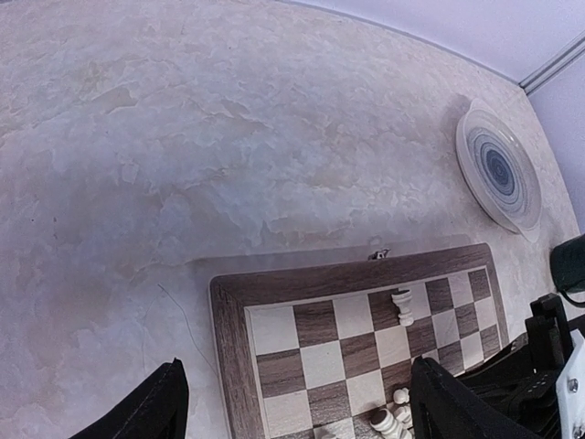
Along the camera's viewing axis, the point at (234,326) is 7.8 inches out.
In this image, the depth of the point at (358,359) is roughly 8.6 inches.
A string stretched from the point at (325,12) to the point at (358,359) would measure 17.1 inches.
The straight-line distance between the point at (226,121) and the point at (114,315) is 7.4 inches.
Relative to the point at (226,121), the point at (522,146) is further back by 5.5 inches.
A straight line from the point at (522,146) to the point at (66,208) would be 23.2 inches long.
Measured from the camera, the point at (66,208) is 8.1 inches away.
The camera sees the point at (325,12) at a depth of 15.5 inches.
